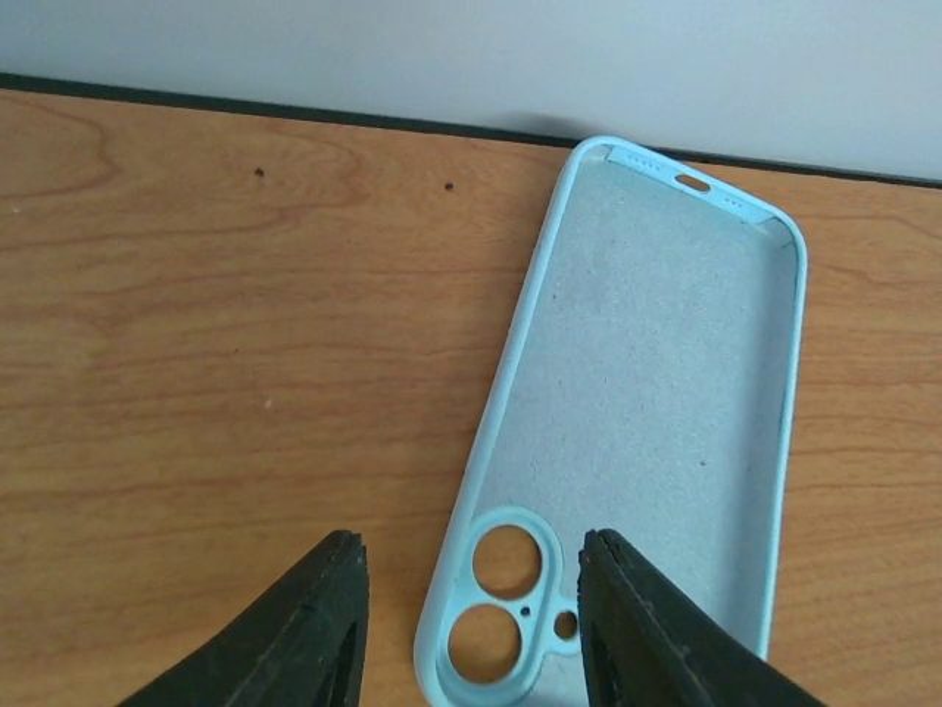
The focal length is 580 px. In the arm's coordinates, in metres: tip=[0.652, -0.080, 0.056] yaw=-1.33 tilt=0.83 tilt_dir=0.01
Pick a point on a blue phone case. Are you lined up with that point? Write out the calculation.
Blue phone case: pixel (654, 413)
Where the gripper would land if lowered vertically: (438, 569)
Error right in the image ≈ 0.055 m
Error up in the image ≈ 0.038 m
Image right, in the arm's axes = (cos(yaw), sin(yaw)) = (cos(-1.33), sin(-1.33)) = (0.238, -0.971)
Image up, in the arm's axes = (-sin(yaw), cos(yaw)) = (0.971, 0.238)
Move = error right × image right + error up × image up = 0.055 × (0.238, -0.971) + 0.038 × (0.971, 0.238) = (0.050, -0.044) m
Goal = tip + move = (0.652, -0.080) + (0.050, -0.044) = (0.702, -0.124) m
Length of the move = √(0.050² + (-0.044)²) = 0.067 m
Lined up (within 0.02 m)? 0.067 ≥ 0.02, so no
